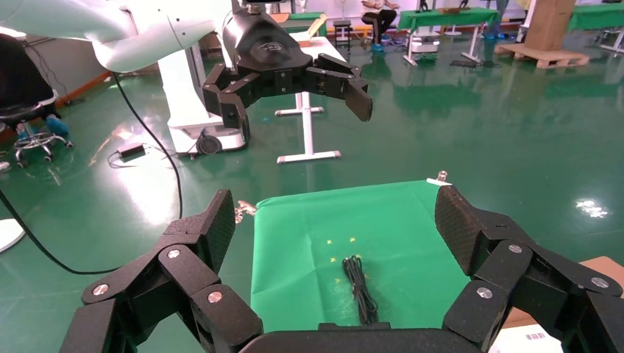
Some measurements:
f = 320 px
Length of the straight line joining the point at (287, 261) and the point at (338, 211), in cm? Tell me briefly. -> Straight-line distance, the point at (287, 261) to the point at (338, 211): 23 cm.
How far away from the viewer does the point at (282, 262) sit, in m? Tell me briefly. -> In this image, the depth of the point at (282, 262) is roughly 0.79 m.
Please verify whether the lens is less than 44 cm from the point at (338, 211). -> no
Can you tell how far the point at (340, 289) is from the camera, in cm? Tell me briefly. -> The camera sees the point at (340, 289) at a depth of 71 cm.
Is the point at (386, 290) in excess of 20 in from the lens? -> yes
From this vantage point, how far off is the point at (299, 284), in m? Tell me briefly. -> From where the picture was taken, the point at (299, 284) is about 0.73 m away.
